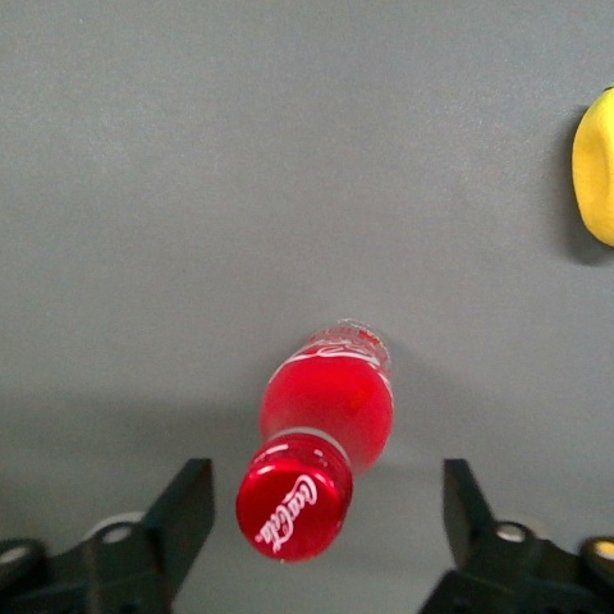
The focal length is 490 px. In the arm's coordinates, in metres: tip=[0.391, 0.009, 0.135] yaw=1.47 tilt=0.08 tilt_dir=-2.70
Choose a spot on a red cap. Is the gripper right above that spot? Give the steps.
Red cap: at (294, 498)
Spot straight below the gripper: (321, 476)
Offset right in the picture ≈ -0.001 m
Offset up in the picture ≈ 0.012 m (measured in the arm's xy plane; from this camera angle, the point appears below the landing spot)
Picture right, in the arm's axes = (cos(yaw), sin(yaw)) = (cos(1.47), sin(1.47)) = (0.101, 0.995)
Picture up, in the arm's axes = (-sin(yaw), cos(yaw)) = (-0.995, 0.101)
Move = offset right × picture right + offset up × picture up = -0.001 × (0.101, 0.995) + 0.012 × (-0.995, 0.101) = (-0.012, 0.000) m
New position = tip + move = (0.391, 0.009) + (-0.012, 0.000) = (0.379, 0.009) m
Distance to move = √((-0.012)² + 0.000²) = 0.012 m
Lined up (within 0.02 m)? 0.012 < 0.02, so yes
